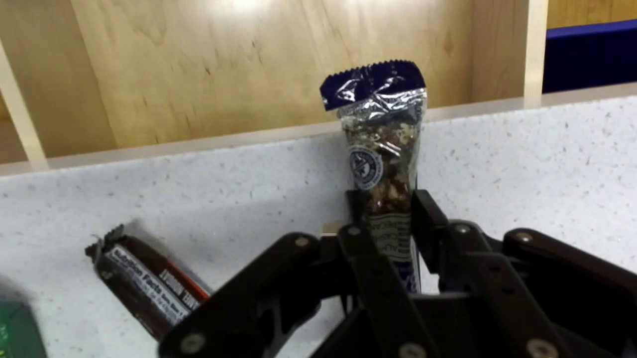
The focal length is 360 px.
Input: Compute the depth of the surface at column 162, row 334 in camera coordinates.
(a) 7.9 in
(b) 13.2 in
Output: a
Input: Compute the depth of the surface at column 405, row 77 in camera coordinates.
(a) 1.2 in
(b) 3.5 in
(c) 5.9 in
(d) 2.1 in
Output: c
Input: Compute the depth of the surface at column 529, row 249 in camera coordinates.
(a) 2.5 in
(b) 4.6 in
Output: b
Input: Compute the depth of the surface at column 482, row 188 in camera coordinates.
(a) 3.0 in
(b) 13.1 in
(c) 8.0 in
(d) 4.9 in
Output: c
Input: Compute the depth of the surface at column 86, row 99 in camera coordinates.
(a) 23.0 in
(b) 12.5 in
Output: b
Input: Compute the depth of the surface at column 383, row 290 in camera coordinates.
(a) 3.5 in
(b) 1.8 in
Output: a
